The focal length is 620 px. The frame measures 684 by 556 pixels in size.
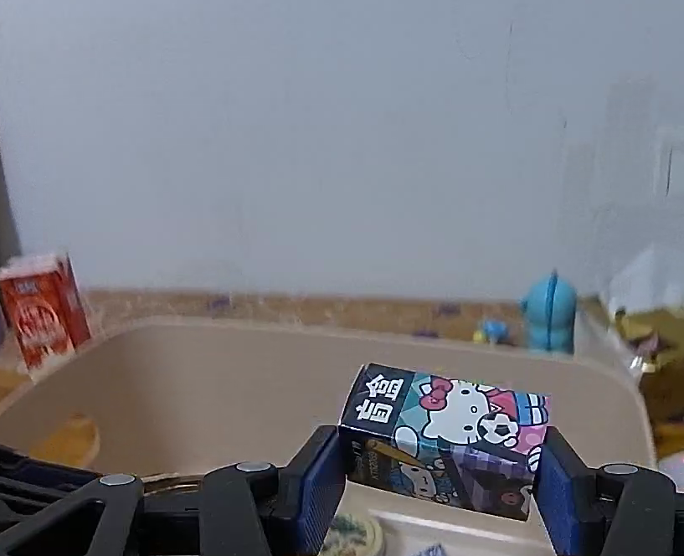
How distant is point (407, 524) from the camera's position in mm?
340

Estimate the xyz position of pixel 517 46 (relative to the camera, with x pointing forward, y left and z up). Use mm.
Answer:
(516, -151, 209)

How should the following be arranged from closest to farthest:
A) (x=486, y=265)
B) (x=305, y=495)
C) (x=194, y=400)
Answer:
(x=305, y=495), (x=194, y=400), (x=486, y=265)

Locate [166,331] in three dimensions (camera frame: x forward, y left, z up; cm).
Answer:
(36.5, 10.6, -3.1)

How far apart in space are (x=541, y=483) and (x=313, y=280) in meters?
0.558

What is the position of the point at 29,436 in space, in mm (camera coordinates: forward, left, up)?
(301, 172, -82)

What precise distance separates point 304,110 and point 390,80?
0.092m

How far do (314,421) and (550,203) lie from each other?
33.5cm

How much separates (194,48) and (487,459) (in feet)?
1.936

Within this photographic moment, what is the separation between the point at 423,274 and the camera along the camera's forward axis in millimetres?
630

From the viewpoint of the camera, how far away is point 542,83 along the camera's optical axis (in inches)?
20.54

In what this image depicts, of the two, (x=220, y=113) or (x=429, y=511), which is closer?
(x=429, y=511)

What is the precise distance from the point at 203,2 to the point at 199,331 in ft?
1.283

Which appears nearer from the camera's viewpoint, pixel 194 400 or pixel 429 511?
pixel 429 511

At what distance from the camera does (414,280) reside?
635 mm

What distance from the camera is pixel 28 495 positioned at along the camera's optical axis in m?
0.178

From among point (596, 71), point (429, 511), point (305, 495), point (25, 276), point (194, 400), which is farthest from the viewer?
point (596, 71)

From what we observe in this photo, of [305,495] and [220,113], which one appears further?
[220,113]

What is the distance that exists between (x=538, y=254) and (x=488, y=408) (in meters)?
0.481

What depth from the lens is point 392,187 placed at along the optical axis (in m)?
0.605

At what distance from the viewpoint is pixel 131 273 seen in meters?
0.749

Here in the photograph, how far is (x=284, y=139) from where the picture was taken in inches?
24.38

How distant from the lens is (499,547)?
1.029 ft
